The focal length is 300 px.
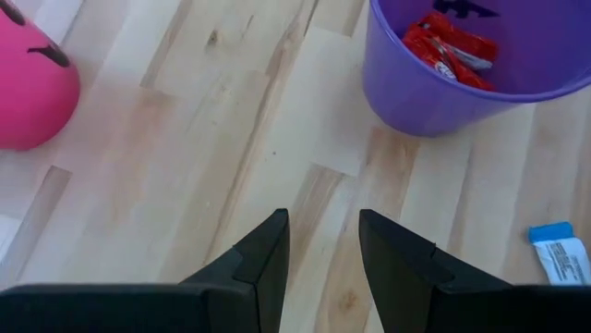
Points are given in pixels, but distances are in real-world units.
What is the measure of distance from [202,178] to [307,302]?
5.32 inches

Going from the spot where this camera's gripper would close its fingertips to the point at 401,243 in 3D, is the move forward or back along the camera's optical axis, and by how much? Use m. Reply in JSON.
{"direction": "back", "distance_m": 0.032}

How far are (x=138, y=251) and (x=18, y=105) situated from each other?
14.3 cm

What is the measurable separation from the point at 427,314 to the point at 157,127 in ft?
0.88

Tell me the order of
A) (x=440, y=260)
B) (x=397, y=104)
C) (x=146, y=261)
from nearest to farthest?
(x=440, y=260) < (x=397, y=104) < (x=146, y=261)

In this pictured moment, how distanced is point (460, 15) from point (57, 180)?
38.2 centimetres

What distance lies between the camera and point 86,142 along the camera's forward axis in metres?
0.27

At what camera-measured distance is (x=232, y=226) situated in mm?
252

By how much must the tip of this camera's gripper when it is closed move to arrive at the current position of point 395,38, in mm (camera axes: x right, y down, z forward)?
(41, -87, 46)

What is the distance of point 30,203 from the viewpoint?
0.854 ft

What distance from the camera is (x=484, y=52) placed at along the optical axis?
248mm

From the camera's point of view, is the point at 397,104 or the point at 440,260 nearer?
the point at 440,260

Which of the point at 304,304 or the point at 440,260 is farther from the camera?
the point at 304,304

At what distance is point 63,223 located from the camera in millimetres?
256

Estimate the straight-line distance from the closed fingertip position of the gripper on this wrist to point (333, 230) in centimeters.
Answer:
14.5

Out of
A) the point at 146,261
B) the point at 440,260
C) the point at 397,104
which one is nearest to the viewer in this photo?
the point at 440,260

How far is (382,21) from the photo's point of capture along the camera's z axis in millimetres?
159

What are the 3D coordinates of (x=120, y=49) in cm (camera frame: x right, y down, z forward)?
(-17.2, -11.6, 28.8)

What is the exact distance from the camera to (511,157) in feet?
0.84

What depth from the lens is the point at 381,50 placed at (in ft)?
0.59

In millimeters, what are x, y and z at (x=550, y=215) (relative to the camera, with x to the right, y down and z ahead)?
(210, 38, 246)

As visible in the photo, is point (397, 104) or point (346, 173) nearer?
point (397, 104)

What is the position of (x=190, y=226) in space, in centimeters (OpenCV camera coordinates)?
(-9.1, 4.8, 25.3)

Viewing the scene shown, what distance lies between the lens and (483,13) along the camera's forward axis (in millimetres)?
245

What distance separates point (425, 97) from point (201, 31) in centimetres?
22.0

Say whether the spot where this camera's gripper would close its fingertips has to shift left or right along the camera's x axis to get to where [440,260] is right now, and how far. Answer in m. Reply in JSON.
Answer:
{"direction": "right", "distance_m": 0.023}

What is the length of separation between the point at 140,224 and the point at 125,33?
0.613ft
